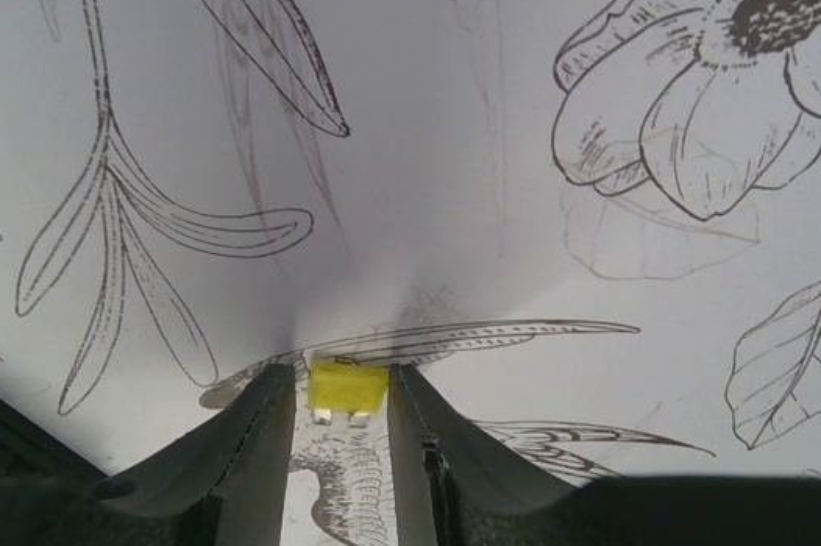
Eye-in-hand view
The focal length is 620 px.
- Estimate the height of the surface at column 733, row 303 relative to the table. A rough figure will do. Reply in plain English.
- Its height is 0 cm.
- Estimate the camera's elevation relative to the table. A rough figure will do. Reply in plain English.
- It's 12 cm up.
